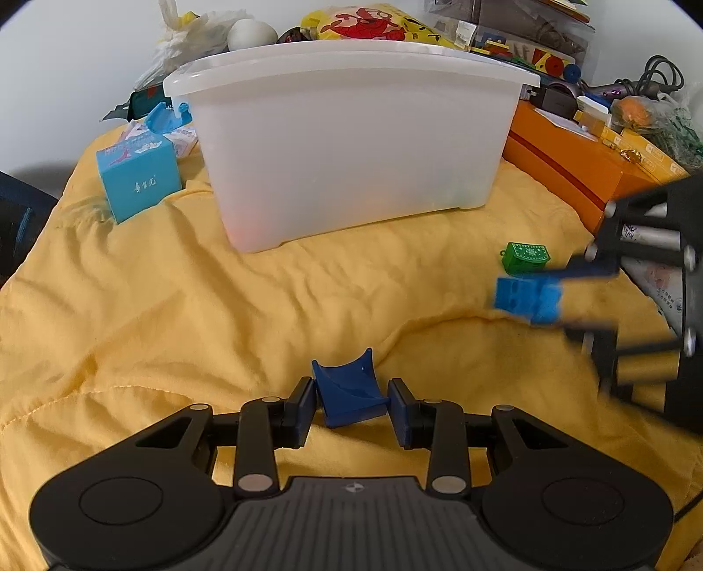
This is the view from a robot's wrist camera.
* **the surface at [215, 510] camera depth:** 4.9 cm
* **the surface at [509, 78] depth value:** 16.5 cm
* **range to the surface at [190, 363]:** 16.5 cm
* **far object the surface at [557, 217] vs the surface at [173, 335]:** the surface at [557, 217]
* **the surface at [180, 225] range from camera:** 23.3 cm
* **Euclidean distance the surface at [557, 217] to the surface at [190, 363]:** 35.8 cm
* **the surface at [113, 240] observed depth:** 22.3 cm
